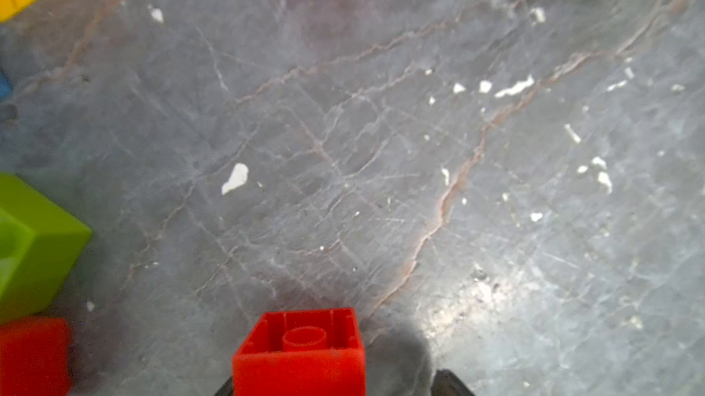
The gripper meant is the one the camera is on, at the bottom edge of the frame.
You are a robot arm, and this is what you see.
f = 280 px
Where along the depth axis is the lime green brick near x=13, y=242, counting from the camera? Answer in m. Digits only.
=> 0.075
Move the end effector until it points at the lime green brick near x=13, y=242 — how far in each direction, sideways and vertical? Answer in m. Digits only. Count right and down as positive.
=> -0.087, -0.053
